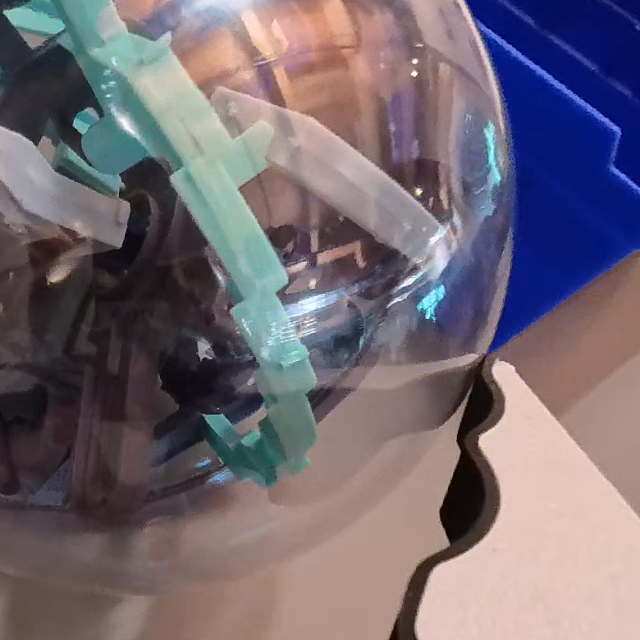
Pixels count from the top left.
1. whether the surface at (84, 217) is farther from the viewer than the surface at (555, 107)
Answer yes or no.
No.
2. How far away from the viewer does the surface at (171, 277) sit in inches?
4
3. What's the distance from my viewpoint to the surface at (238, 307) in inches?
4
4. How far away does the surface at (373, 114) sit from the point where this was shot in inches?
4
5. what is distance of the surface at (25, 397) to the camera
(Unit: inches)
4
6. I'd like the distance from the camera to the surface at (349, 315). (Unit: inches)
4
